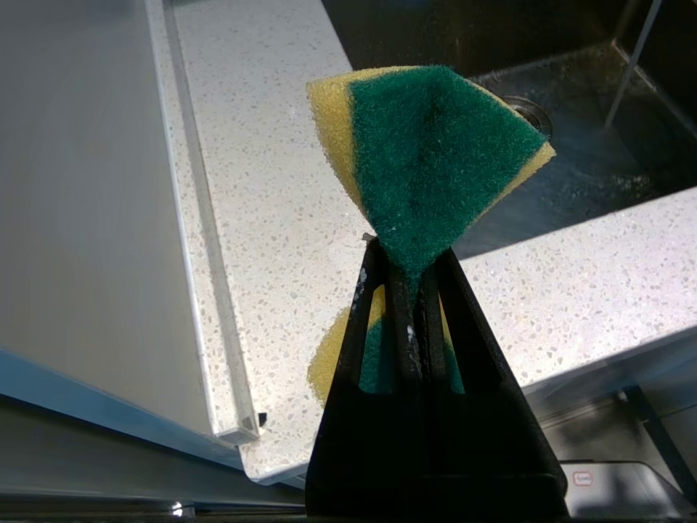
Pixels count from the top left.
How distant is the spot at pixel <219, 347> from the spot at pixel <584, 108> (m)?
0.61
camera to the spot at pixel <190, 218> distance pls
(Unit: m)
0.33
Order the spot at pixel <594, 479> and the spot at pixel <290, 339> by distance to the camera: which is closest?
spot at pixel <290, 339>
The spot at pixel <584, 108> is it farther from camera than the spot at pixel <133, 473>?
yes
